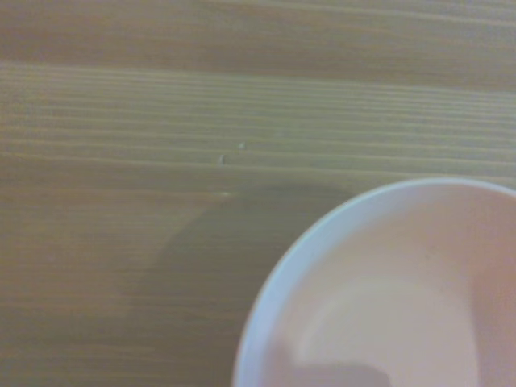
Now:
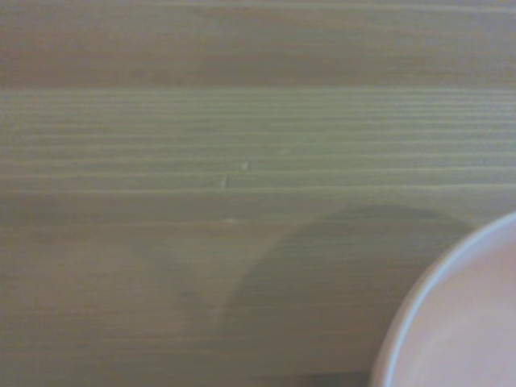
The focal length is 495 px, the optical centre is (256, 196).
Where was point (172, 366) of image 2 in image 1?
[165, 322]
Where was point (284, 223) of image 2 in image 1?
[274, 200]
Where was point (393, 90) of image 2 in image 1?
[381, 86]
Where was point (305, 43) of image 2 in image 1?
[303, 39]
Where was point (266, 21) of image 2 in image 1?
[268, 16]
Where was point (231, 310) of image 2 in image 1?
[222, 274]
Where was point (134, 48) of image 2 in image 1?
[144, 33]
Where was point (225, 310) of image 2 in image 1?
[216, 274]
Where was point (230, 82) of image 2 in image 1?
[232, 69]
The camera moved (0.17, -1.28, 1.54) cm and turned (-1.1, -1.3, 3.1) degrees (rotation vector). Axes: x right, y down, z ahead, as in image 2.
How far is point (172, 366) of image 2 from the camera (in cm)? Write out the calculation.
In image 1: (165, 322)
Lens distortion: small
Without the rotation = (165, 322) rotated by (1.1, 1.3, -3.1) degrees = (184, 316)
Shift in y = 316 - 366 = -50 px
Pixels from centre = 316 - 196 = 120 px
Depth = (focal length · move down - pixels from centre · move ahead) / shift = (495 · (-1.28) - 120 · 1.54) / (-50) = (-633.6 - 184.8) / (-50) = -818.4 / (-50) = 16.4 cm
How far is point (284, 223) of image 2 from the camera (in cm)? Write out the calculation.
In image 1: (274, 200)
Lens distortion: small
Without the rotation = (274, 200) rotated by (1.1, 1.3, -3.1) degrees = (285, 189)
Shift in y = 189 - 223 = -34 px
Pixels from centre = 189 - 196 = -7 px
Depth = (focal length · move down - pixels from centre · move ahead) / shift = (495 · (-1.28) - (-7) · 1.54) / (-34) = (-633.6 - (-10.78)) / (-34) = -622.82 / (-34) = 18.3 cm
